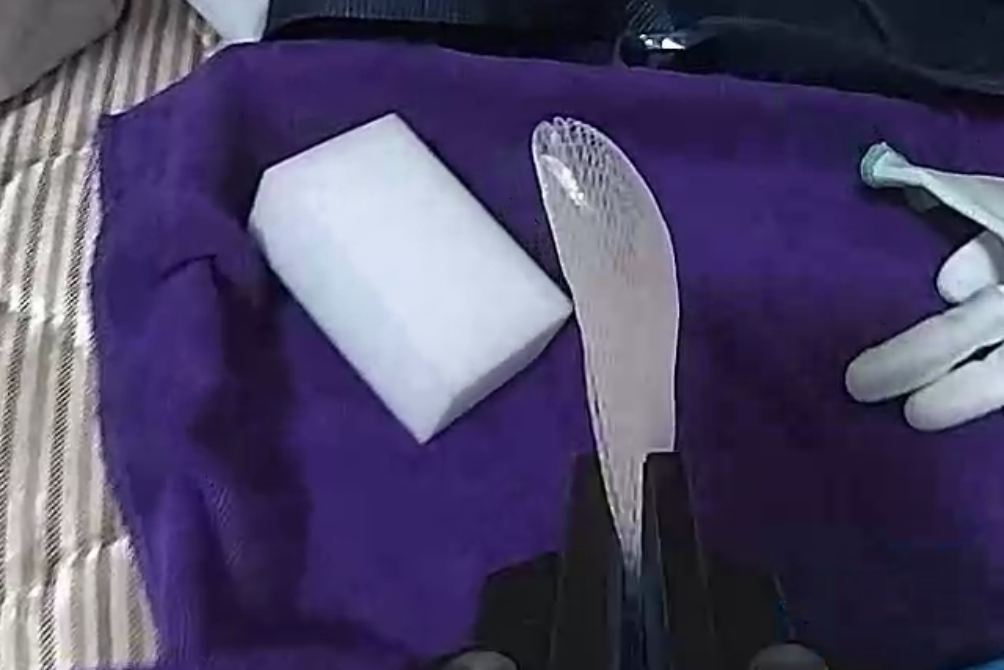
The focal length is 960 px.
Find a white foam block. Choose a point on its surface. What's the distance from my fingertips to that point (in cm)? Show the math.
Where the fingertips would meet: pixel (618, 484), depth ≈ 13.1 cm
White foam block: pixel (396, 259), depth ≈ 24.8 cm
Forward = object depth - fingertip depth = 24.8 - 13.1 = 11.7 cm
Right of the fingertips ≈ -5.9 cm
Down from the fingertips ≈ -2.8 cm
Distance = √(forward² + right² + down²) = √(11.7² + (-5.9)² + (-2.8)²) = 13.4 cm
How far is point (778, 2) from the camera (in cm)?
37.2
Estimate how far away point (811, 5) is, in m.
0.375
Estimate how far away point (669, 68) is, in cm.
34.1
